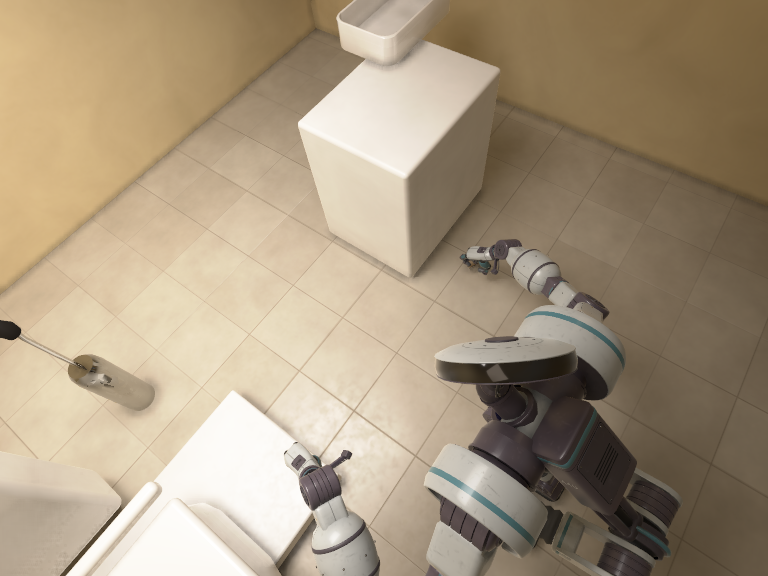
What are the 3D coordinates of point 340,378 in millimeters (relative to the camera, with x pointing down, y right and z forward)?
(382, -184, 1946)

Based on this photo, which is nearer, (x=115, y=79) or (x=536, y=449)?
(x=536, y=449)

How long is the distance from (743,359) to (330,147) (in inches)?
72.37

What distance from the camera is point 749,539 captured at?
1.568 m

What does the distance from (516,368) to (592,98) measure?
83.14 inches

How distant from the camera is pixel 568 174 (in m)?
2.374

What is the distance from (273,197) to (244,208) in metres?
0.162

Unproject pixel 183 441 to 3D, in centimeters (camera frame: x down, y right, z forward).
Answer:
(62.3, -81.3, 186.9)

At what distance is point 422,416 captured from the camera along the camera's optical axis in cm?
184.6

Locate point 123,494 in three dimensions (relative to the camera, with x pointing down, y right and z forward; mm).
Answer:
(802, -1011, 1789)

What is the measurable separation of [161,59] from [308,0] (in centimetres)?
111.8

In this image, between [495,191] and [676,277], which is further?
[495,191]

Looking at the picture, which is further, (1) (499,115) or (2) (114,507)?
(1) (499,115)

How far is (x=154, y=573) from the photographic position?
53.61 inches

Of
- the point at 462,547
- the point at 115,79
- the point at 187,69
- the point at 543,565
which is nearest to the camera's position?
the point at 462,547

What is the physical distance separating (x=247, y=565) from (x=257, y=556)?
12.0 centimetres

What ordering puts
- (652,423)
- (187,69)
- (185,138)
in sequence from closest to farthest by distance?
(652,423)
(187,69)
(185,138)

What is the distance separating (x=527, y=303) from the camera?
6.714 feet

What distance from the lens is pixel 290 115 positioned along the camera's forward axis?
8.994ft

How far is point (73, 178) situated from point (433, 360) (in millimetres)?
1983

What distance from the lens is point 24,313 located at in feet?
7.278

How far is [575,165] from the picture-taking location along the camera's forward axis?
7.871 ft

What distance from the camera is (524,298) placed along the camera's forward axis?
205.9 centimetres
